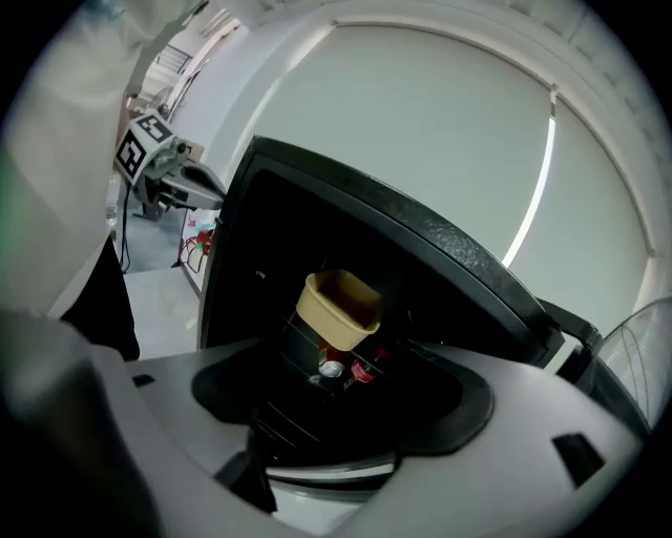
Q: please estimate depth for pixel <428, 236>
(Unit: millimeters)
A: 102 mm
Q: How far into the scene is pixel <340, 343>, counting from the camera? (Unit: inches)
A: 7.2 in
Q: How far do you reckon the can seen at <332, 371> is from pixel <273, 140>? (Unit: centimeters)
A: 44.4 cm
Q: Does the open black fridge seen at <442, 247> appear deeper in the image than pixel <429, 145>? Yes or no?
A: No
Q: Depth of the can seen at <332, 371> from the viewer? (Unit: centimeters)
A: 34.5 cm
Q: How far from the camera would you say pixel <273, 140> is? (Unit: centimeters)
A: 13.1 cm
